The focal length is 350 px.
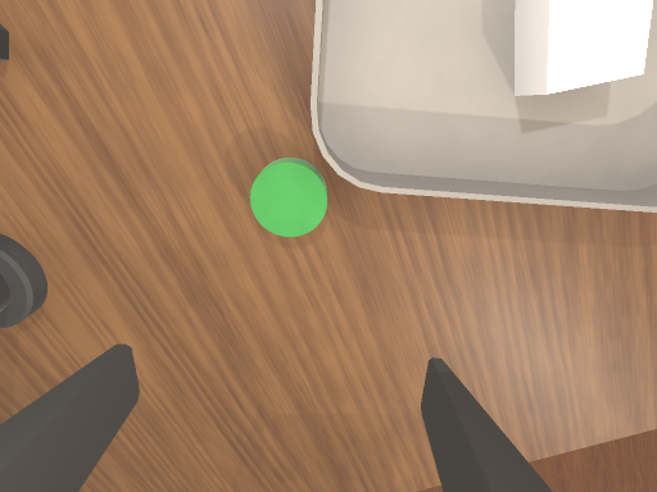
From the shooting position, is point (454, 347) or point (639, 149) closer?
point (639, 149)

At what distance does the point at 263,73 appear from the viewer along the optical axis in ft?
0.831

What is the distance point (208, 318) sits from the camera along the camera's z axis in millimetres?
333

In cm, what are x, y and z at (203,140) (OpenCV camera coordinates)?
(-9.8, -8.3, 27.1)

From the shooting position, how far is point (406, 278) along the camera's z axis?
31.9 cm

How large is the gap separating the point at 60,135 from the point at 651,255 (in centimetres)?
51.2

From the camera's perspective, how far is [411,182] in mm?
250

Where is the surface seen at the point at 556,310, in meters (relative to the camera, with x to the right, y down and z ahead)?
(0.221, 0.063, 0.335)

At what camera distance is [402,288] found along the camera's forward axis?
1.061 feet

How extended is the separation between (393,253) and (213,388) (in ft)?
0.781

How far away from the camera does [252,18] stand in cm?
24.0

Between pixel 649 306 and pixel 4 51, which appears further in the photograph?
pixel 649 306

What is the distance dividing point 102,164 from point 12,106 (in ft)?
0.233

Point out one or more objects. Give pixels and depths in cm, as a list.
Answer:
- cylinder (289, 197): 26.4 cm
- block (578, 42): 21.1 cm
- bin (465, 114): 26.3 cm

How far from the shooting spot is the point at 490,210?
0.296 meters

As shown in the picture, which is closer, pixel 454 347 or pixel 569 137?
pixel 569 137

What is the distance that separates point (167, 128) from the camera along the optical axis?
0.267 meters

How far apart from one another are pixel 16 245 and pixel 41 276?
32mm
